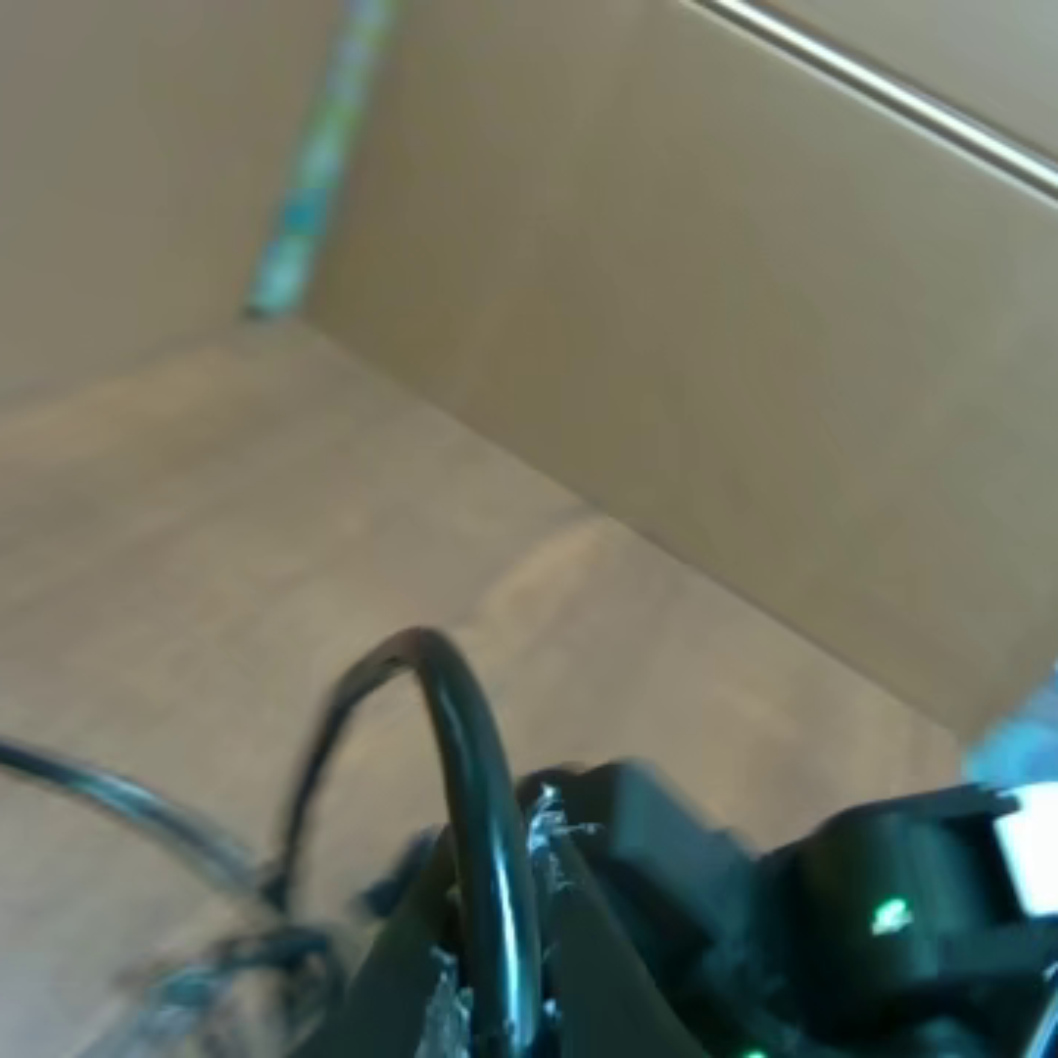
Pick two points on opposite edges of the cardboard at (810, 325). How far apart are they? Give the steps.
Physical size: about 41.9 cm
Opposite edges: (690, 558), (914, 128)
Apparent size = sqrt((914 - 690)^2 + (558 - 128)^2) = 485 px
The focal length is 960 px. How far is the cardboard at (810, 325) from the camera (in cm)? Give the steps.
Depth = focal length * physical size / apparent size = 960 * 41.9 / 485 = 82.9 cm
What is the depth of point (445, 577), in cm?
76.7
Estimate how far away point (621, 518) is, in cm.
95.6
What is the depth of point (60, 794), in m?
0.491
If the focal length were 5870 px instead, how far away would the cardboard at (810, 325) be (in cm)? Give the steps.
Depth = focal length * physical size / apparent size = 5870 * 41.9 / 485 = 507.1 cm
